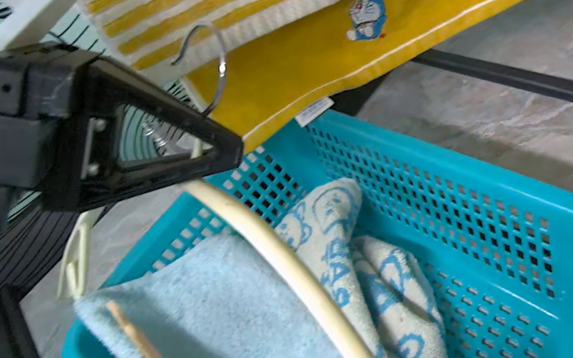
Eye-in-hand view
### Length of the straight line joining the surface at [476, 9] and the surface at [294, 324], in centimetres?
29.2 centimetres

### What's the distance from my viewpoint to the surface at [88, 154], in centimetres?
23.5 centimetres

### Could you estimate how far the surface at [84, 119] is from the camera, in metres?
0.229 metres

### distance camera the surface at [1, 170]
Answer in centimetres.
20.9 centimetres

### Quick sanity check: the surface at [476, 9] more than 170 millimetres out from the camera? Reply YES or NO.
YES

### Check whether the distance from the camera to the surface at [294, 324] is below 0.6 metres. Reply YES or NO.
YES

